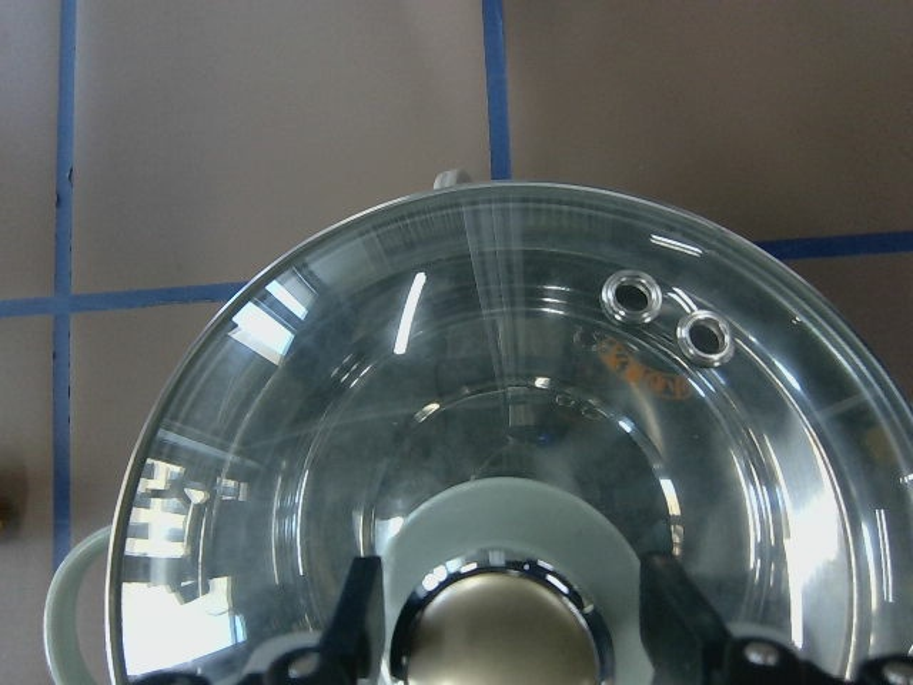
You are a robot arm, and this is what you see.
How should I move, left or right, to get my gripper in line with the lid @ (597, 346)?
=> Should be right.
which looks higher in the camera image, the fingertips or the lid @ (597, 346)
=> In the camera image, the lid @ (597, 346) appears higher than the fingertips.
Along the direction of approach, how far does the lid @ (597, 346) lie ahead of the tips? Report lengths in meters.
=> Close to 0.110m.
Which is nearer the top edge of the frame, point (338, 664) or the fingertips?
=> The fingertips are closer to the top edge than point (338, 664).
